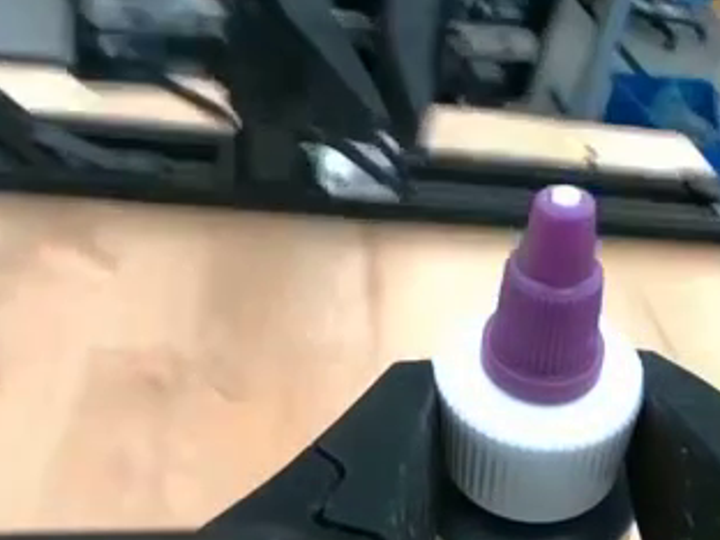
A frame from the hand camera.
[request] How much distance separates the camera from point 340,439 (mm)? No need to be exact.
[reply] 78 mm.
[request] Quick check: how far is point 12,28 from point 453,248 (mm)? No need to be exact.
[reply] 2370 mm.
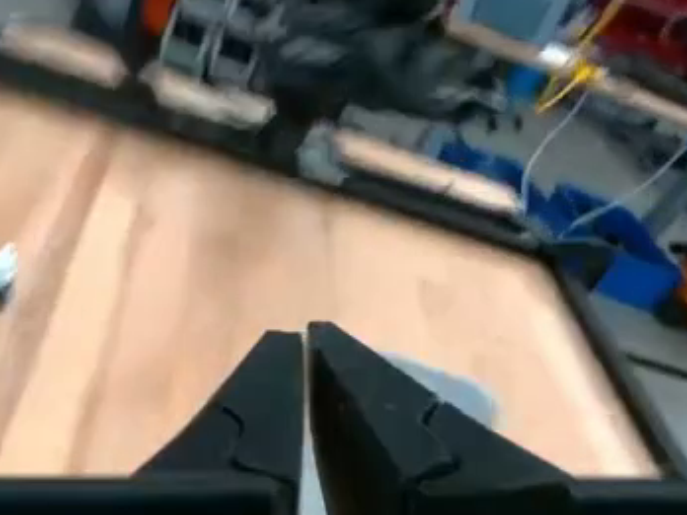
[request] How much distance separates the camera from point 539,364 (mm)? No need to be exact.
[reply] 668 mm.
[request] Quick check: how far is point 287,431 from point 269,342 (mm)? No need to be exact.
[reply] 29 mm.
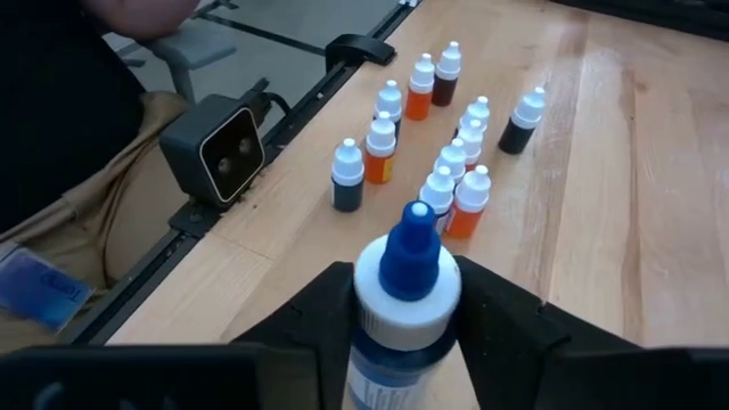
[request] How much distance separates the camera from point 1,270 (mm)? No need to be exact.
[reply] 388 mm.
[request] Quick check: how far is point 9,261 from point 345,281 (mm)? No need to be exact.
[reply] 493 mm.
